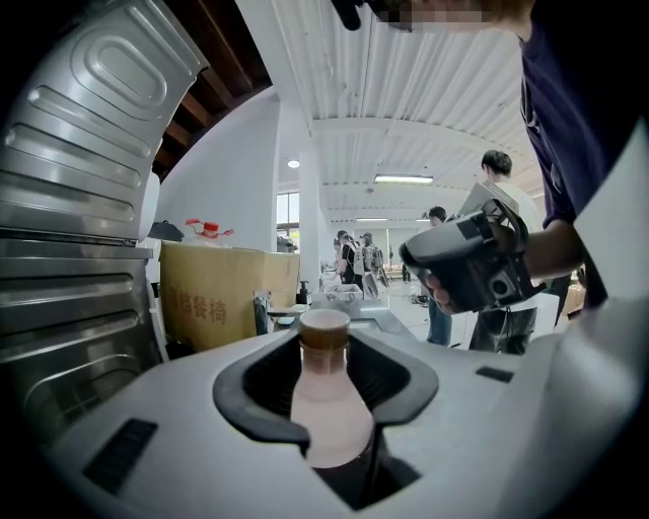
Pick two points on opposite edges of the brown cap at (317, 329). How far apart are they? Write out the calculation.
Real span ≈ 3.3 cm
Endpoints: (299, 329), (348, 329)
Span in the image = 348 − 299 = 49 px
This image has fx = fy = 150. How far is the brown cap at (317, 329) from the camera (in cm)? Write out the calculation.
Depth = focal length × real span / span in the image = 150 × 3.3 / 49 = 10.1 cm
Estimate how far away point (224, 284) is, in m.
0.469
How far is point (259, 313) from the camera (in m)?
0.412
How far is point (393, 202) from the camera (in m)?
4.327
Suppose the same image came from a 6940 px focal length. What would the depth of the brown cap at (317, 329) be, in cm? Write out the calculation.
Depth = focal length × real span / span in the image = 6940 × 3.3 / 49 = 467.4 cm
